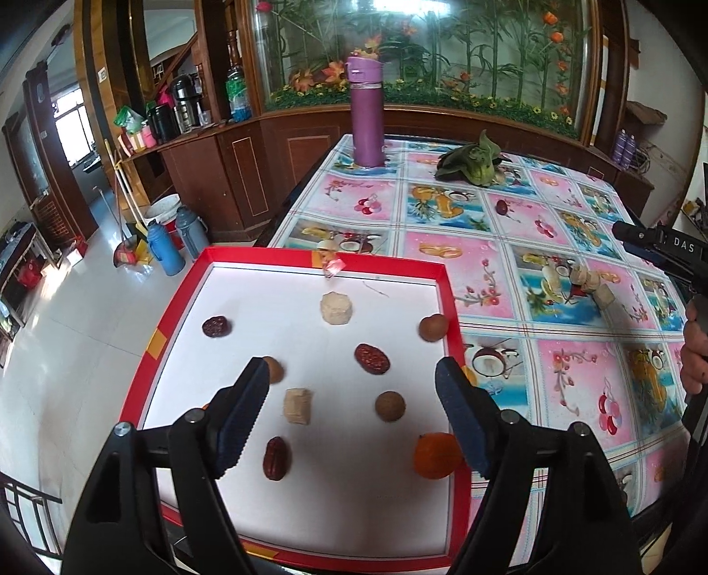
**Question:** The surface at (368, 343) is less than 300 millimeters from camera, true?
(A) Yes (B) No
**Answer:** (A) Yes

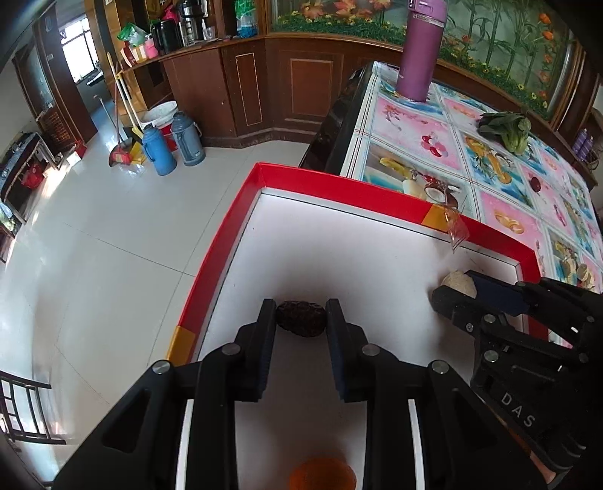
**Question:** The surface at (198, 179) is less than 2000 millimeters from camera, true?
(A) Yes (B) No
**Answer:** (A) Yes

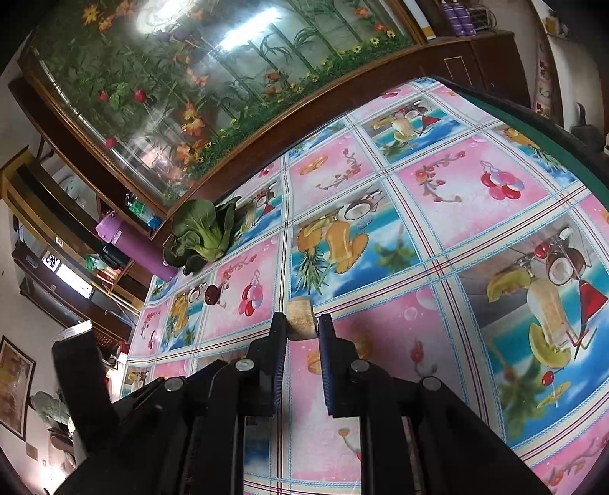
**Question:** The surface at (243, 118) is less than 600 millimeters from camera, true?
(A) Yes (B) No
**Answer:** (B) No

